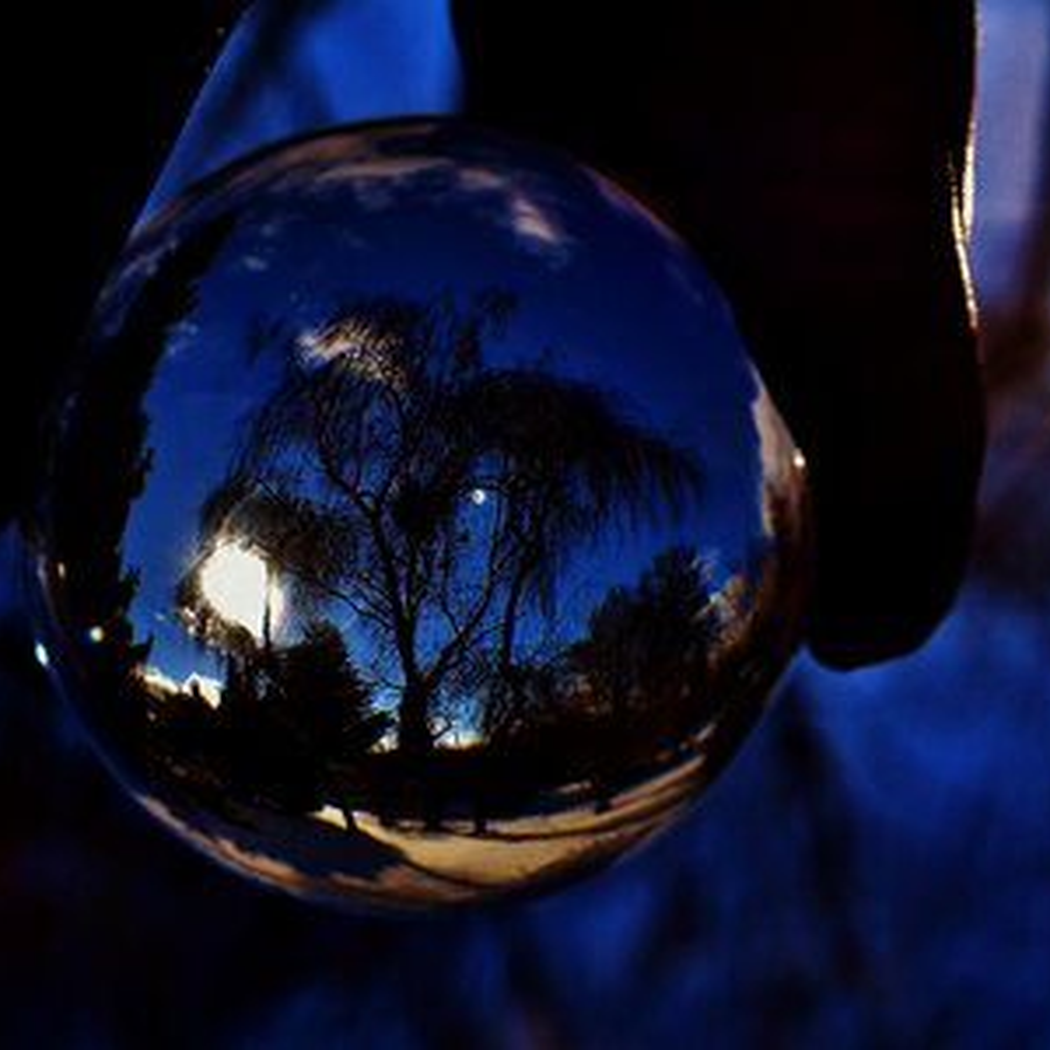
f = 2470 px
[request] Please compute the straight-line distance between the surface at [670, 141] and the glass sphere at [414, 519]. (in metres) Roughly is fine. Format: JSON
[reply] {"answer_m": 0.06}
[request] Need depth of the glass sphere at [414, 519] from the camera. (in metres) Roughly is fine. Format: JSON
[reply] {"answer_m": 0.18}
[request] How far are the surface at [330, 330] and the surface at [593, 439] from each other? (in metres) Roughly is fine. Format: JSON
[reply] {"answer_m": 0.02}
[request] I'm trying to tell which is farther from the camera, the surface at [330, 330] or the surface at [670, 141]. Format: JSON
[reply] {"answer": "surface at [670, 141]"}
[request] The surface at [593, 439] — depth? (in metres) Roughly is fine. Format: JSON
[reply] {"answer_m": 0.18}
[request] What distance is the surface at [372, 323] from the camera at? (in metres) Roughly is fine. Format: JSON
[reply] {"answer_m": 0.18}
